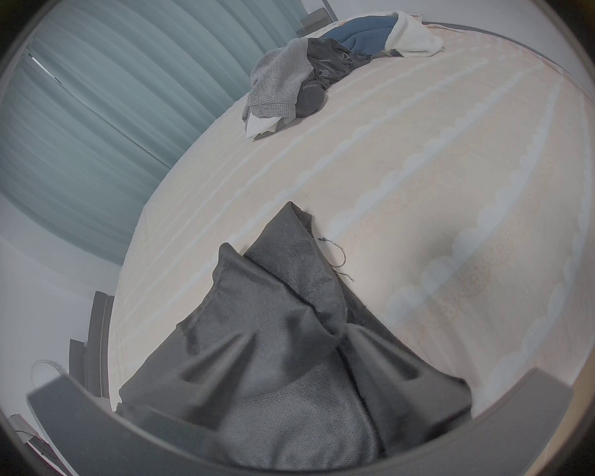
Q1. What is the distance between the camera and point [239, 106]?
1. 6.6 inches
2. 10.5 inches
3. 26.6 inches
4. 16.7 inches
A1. 3

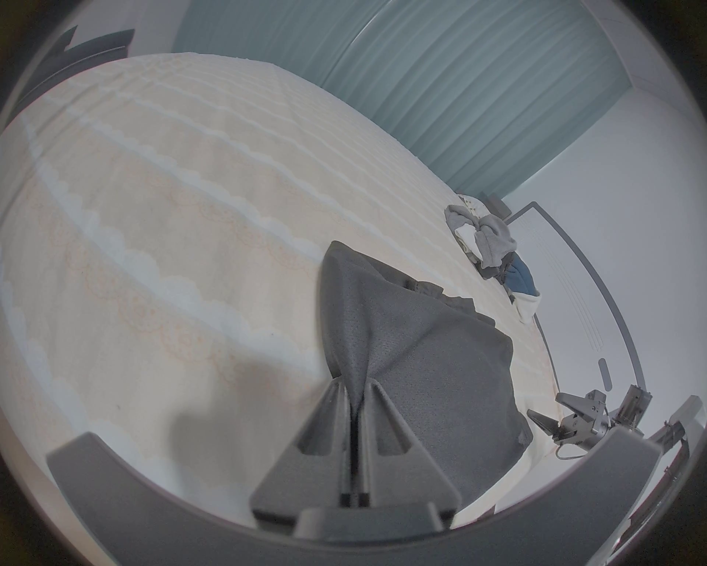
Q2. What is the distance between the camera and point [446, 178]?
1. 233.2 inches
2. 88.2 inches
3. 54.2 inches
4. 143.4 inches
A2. 3

